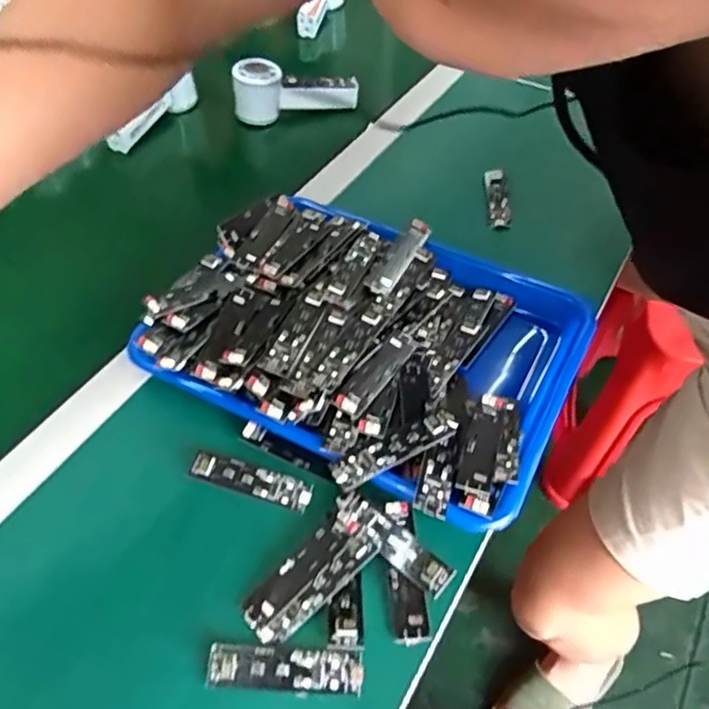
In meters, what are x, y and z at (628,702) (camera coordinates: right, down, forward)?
(0.433, 0.549, 1.015)

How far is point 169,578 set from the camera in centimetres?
44.7

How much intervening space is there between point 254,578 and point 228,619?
0.099 feet

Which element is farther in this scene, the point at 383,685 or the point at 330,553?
the point at 330,553

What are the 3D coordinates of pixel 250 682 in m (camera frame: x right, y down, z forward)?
(-0.062, 0.196, 0.385)

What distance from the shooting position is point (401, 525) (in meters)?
0.443

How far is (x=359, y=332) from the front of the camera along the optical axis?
0.505 meters

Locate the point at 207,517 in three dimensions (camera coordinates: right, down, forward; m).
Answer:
(-0.108, 0.120, 0.474)

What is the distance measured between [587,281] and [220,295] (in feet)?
1.138

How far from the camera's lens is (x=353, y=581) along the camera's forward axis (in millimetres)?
421

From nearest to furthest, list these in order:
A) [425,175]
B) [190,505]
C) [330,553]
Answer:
[330,553], [190,505], [425,175]

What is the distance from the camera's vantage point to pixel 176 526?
0.472m

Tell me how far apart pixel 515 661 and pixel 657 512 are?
57.9 centimetres

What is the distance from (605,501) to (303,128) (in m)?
0.590

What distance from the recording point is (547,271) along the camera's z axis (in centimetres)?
63.8

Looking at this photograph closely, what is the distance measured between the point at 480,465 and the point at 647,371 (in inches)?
25.17

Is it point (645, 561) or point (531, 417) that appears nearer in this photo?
point (531, 417)

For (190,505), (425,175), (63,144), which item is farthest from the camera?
(425,175)

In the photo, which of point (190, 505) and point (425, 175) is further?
point (425, 175)

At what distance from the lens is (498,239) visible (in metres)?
0.658

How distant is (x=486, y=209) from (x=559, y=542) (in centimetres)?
36.5

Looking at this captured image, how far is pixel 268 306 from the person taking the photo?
539 millimetres

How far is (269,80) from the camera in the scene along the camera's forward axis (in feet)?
2.502
